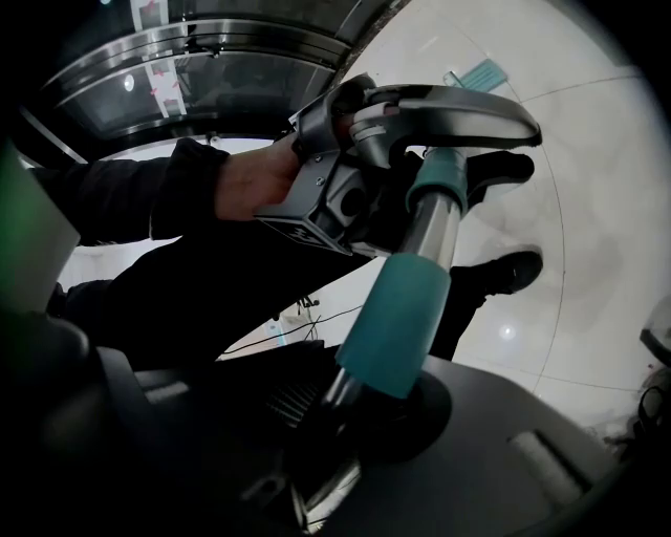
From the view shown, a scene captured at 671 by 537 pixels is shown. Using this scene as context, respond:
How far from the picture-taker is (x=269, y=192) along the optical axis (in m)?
0.136

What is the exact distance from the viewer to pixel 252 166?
133 millimetres
